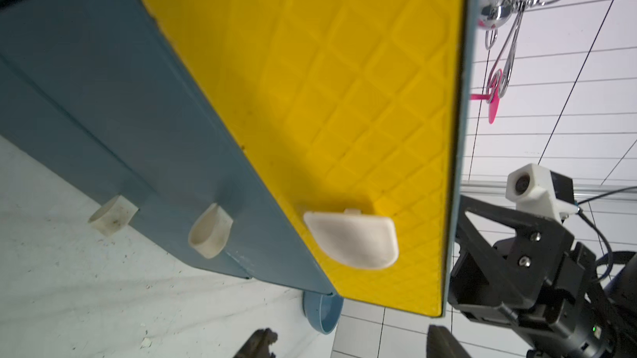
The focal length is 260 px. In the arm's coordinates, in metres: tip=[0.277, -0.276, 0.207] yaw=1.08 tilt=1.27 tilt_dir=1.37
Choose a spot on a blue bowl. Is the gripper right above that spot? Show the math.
Blue bowl: at (316, 306)
Spot straight below the gripper: (35, 262)
Gap right in the image ≈ 0.286 m
Gap up in the image ≈ -0.196 m
Image right, in the arm's axes = (cos(yaw), sin(yaw)) = (cos(1.08), sin(1.08)) = (0.471, 0.882)
Image up, in the arm's axes = (-sin(yaw), cos(yaw)) = (-0.882, 0.471)
Move = gap right × image right + gap up × image up = 0.286 × (0.471, 0.882) + (-0.196) × (-0.882, 0.471) = (0.308, 0.160) m
Goal = tip + move = (0.277, -0.276) + (0.308, 0.160) = (0.585, -0.116) m
Length of the move = √(0.308² + 0.160²) = 0.347 m
Lined up (within 0.02 m)? 0.347 ≥ 0.02, so no
